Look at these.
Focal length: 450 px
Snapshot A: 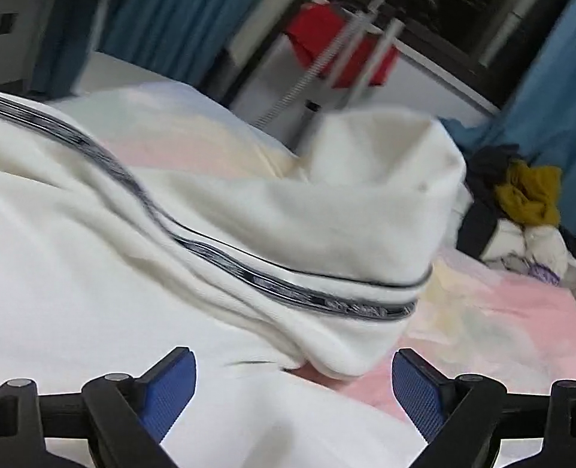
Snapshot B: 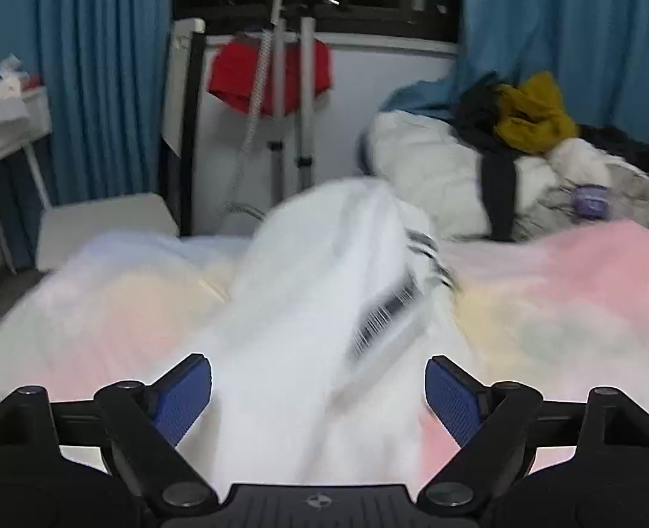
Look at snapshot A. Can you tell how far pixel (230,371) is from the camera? 295 mm.
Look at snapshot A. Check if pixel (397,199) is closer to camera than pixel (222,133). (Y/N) Y.
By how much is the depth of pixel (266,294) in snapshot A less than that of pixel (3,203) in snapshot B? 1273 mm.
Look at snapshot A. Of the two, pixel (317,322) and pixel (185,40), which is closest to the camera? Pixel (317,322).
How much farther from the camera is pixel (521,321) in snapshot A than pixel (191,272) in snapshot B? 106 mm.
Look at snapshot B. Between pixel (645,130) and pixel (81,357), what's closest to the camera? Pixel (81,357).
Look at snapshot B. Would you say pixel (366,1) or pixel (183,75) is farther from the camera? Pixel (366,1).
